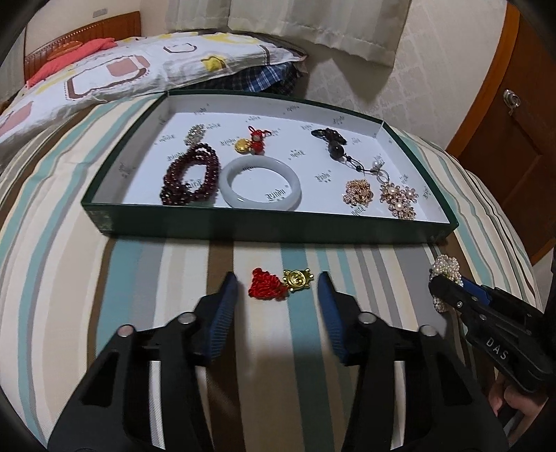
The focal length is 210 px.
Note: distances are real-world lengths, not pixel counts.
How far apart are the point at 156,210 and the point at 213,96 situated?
8.19 inches

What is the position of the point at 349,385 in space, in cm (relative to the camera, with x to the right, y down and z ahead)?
(4.4, 9.8, 9.8)

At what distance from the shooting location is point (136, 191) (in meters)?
0.155

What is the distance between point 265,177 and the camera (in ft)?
0.631

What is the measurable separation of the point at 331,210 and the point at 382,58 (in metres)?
0.762

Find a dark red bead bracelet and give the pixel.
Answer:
[191, 179]

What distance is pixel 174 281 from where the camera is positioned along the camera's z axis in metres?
0.120

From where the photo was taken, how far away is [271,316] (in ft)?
0.394

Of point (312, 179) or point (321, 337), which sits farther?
point (312, 179)

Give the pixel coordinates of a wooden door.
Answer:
(514, 132)

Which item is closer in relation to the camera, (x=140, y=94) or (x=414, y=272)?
(x=414, y=272)

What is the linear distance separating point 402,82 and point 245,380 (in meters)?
0.940

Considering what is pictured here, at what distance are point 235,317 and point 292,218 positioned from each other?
0.068 m

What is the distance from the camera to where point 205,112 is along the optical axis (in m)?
0.255

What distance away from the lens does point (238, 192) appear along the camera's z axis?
0.573 feet

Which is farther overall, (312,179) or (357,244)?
(312,179)

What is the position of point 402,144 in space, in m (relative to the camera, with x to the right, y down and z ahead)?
(0.177, -0.113, 0.252)

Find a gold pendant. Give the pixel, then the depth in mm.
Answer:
[297, 280], 134 mm

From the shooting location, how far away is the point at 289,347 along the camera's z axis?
110mm

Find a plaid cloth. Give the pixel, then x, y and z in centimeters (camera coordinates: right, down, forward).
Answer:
(268, 78), at (-3.7, -53.3, 65.5)

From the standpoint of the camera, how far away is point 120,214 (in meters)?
0.109

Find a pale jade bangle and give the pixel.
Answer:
(261, 183)

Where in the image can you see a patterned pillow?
(104,73)
